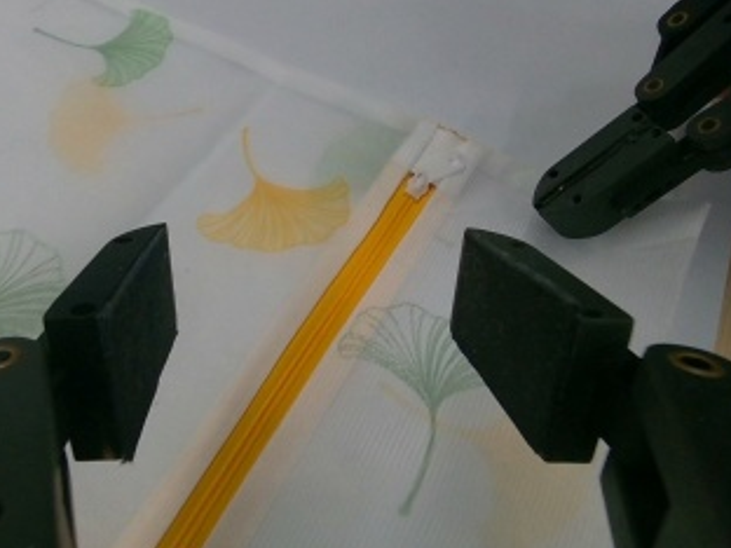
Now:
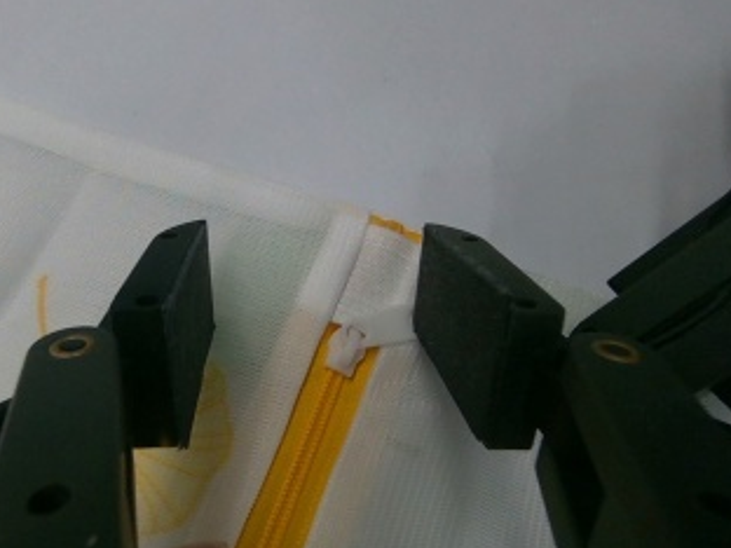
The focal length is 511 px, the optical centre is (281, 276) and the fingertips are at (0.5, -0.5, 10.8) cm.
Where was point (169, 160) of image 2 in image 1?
[321, 85]
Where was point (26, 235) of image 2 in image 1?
[236, 108]
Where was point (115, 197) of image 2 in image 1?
[288, 99]
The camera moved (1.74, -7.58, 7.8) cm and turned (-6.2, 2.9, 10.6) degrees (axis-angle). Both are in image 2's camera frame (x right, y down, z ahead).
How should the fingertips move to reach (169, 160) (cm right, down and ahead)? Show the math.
Same point in image 1: (321, 85)
Lens distortion: small
Without the rotation = (321, 85) rotated by (6.2, -2.9, -10.6) degrees = (254, 18)
Shift in y = 18 − 160 = -142 px
Pixels from centre = 18 − 276 = -258 px
Depth = (focal length × move down − pixels from centre × move ahead) / shift = (511 × (-7.58) − (-258) × 7.8) / (-142) = (-3873.38 − (-2012.4)) / (-142) = -1860.98 / (-142) = 13.1 cm
Right of the camera = (x − centre x) × depth / focal length = (169 − 281) × 13.1 / 511 = -2.9 cm
Down from the camera = (y − centre y) × depth / focal length = (160 − 276) × 13.1 / 511 = -3.0 cm
From the fingertips = (right, down, depth) − fingertips = (-2.9, -3.0, 13.1) − (0.5, -0.5, 10.8) = (-3.4, -2.5, 2.3) cm
Would closing now pinch that exact spot? no
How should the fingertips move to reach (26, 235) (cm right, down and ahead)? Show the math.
Same point in image 1: (236, 108)
Lens distortion: small
Without the rotation = (236, 108) rotated by (6.2, -2.9, -10.6) degrees = (170, 57)
Shift in y = 57 − 235 = -178 px
Pixels from centre = 57 − 276 = -219 px
Depth = (focal length × move down − pixels from centre × move ahead) / shift = (511 × (-7.58) − (-219) × 7.8) / (-178) = (-3873.38 − (-1708.2)) / (-178) = -2165.18 / (-178) = 12.2 cm
Right of the camera = (x − centre x) × depth / focal length = (26 − 281) × 12.2 / 511 = -6.1 cm
Down from the camera = (y − centre y) × depth / focal length = (235 − 276) × 12.2 / 511 = -1.0 cm
From the fingertips = (right, down, depth) − fingertips = (-6.1, -1.0, 12.2) − (0.5, -0.5, 10.8) = (-6.6, -0.5, 1.4) cm
Would closing now pinch that exact spot? no
